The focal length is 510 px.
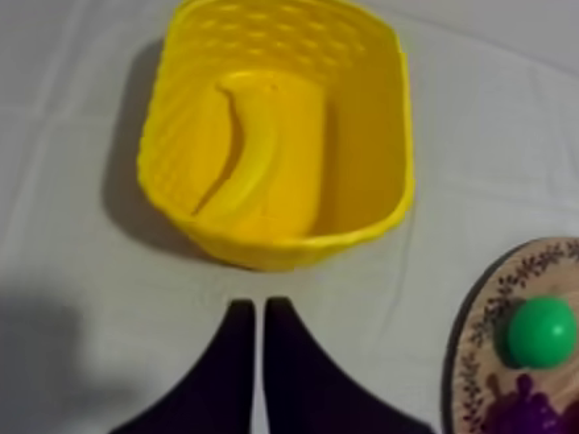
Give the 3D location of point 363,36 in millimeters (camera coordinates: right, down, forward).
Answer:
(66, -157, 423)

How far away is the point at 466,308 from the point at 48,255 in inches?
14.77

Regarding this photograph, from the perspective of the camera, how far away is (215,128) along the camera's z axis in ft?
1.506

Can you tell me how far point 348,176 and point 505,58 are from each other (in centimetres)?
31.2

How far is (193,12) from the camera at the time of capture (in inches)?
15.05

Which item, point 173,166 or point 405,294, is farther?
point 405,294

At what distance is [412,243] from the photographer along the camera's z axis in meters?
0.464

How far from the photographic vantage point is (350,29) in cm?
42.5

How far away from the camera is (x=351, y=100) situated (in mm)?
463

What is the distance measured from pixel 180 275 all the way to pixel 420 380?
22.4cm

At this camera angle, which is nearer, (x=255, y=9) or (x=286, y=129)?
(x=255, y=9)

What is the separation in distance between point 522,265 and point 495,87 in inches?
8.71

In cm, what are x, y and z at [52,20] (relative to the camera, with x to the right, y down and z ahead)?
(-25.2, -21.4, 47.7)

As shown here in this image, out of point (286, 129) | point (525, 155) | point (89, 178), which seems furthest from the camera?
point (525, 155)

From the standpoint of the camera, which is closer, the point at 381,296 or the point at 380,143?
the point at 380,143

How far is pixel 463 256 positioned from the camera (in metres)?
0.469

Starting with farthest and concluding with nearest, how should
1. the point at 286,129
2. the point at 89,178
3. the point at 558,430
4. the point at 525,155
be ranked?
the point at 525,155 → the point at 286,129 → the point at 89,178 → the point at 558,430

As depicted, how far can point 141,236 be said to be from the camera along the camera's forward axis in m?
0.418

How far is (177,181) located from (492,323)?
308 mm

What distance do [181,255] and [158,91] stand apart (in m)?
0.140

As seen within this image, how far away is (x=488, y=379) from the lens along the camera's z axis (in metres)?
0.420

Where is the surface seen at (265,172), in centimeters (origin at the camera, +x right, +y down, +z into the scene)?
(-2.0, -3.9, 44.0)

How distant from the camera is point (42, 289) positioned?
384mm
